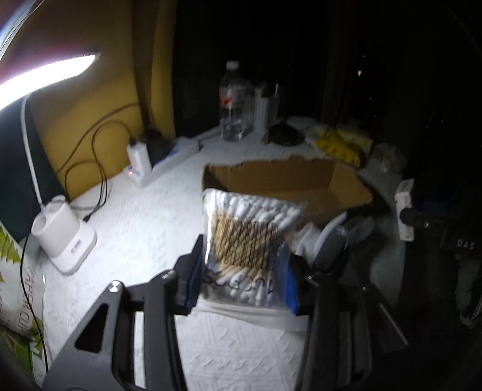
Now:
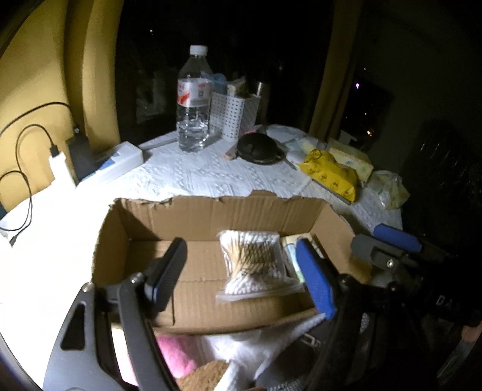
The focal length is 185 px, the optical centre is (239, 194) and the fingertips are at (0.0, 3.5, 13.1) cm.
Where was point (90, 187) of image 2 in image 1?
[162, 170]
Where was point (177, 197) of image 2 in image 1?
[246, 162]
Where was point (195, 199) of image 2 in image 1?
[257, 163]
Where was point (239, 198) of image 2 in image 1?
[282, 161]
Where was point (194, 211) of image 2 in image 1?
[256, 171]
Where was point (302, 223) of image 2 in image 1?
[323, 179]
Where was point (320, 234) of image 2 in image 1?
[336, 187]
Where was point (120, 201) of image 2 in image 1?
[208, 166]
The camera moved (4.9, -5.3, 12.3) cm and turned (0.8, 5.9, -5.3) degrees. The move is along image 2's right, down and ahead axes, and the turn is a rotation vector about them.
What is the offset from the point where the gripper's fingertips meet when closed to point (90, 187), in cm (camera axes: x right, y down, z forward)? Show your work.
Same point in image 1: (162, 170)
Lens distortion: too large to triangulate
Depth ≈ 23.3 cm
Right of the camera ≈ -24.7 cm
Down from the camera ≈ -1.1 cm
Offset = (right, down, depth) − fingertips = (-24.7, -1.1, 23.3) − (0.0, 3.5, 13.1) = (-24.7, -4.6, 10.2) cm
Is that point where the fingertips would close? no
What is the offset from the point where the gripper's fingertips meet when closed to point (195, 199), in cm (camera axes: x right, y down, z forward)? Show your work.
Same point in image 1: (257, 163)
Lens distortion: small
Without the rotation = (257, 163) rotated by (-0.8, -5.9, 5.3) degrees = (241, 167)
Parallax in x = 241 − 195 = 46 px
Pixels from centre = 241 − 239 = 2 px
Depth = (focal length × move right − pixels from centre × move ahead) ÷ parallax = (185 × 4.9 − 2 × 12.3) ÷ 46 = (906.5 − 24.6) ÷ 46 = 881.9 ÷ 46 = 19.2 cm
Right of the camera = (x − centre x) × depth ÷ focal length = (195 − 239) × 19.2 ÷ 185 = -4.6 cm
Down from the camera = (y − centre y) × depth ÷ focal length = (199 − 194) × 19.2 ÷ 185 = 0.5 cm
Offset = (right, down, depth) − fingertips = (-4.6, 0.5, 19.2) − (0.0, 3.5, 13.1) = (-4.6, -3.0, 6.1) cm
Is that point where the fingertips would close? no
